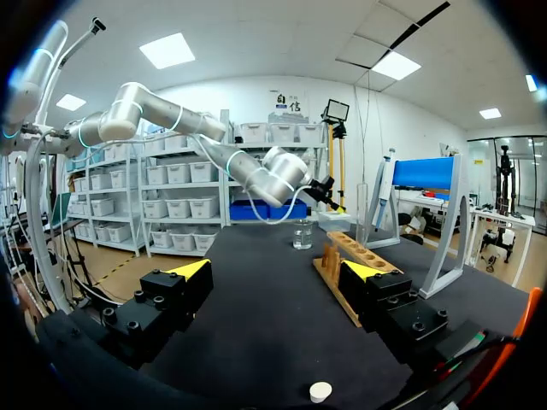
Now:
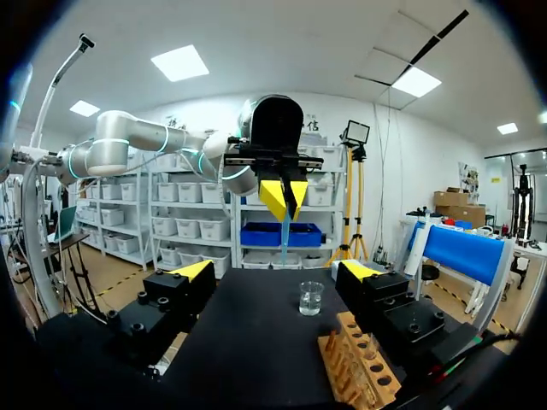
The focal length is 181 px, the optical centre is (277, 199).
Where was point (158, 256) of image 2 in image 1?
[150, 240]
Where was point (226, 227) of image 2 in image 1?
[215, 204]
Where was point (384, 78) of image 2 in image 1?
[364, 61]
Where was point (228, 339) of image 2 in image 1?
[234, 268]
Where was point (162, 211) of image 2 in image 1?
[152, 194]
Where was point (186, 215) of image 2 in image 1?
[176, 196]
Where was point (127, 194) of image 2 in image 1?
[117, 181]
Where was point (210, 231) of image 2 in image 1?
[200, 209]
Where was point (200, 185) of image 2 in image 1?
[189, 165]
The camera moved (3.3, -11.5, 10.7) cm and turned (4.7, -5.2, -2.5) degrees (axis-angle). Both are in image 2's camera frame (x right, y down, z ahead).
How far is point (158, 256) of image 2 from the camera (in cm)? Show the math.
In image 1: (150, 240)
Lens distortion: too large to triangulate
Depth ≈ 207.6 cm
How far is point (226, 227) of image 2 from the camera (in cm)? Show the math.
In image 1: (215, 204)
Lens distortion: small
With the camera's turn undone = (215, 204) rotated by (-4.7, 5.2, 2.5) degrees = (232, 216)
Shift in y = 216 − 227 = -11 px
Pixels from centre = 216 − 199 = 17 px
Depth = (focal length × move down − pixels from centre × move ahead) ÷ shift = (181 × (-11.5) − 17 × 10.7) ÷ (-11) = (-2081.5 − 181.9) ÷ (-11) = -2263.4 ÷ (-11) = 205.8 cm
